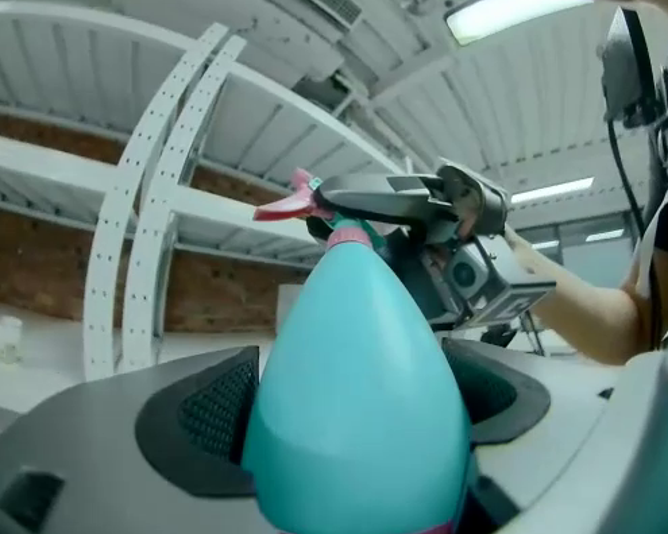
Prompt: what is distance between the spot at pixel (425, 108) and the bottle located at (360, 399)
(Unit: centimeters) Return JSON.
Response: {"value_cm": 220.1}

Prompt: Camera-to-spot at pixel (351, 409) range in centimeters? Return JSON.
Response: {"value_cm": 6.8}

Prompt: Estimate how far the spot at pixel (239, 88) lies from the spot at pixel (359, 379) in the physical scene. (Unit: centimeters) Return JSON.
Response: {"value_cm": 76.9}

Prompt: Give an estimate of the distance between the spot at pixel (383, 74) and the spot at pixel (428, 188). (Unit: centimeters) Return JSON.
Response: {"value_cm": 179.6}

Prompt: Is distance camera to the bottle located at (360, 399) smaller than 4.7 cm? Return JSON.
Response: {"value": false}

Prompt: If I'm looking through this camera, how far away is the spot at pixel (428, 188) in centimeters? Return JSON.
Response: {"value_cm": 14.3}

